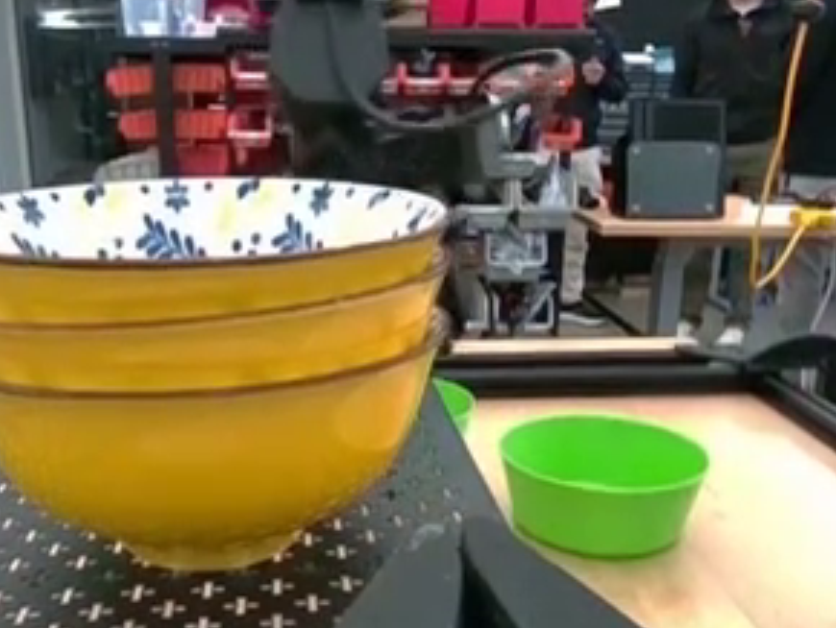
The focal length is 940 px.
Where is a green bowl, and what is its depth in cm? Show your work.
Location: (612, 494)
Endpoints: (508, 486), (699, 486)
Size in pixels = 699 - 508 = 191 px
True size ~ 10.6 cm
Distance = focal length * true size / size in pixels = 940 * 10.6 / 191 = 52.2 cm
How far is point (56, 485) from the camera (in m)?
0.199
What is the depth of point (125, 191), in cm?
27.4
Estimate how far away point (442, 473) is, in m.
0.290
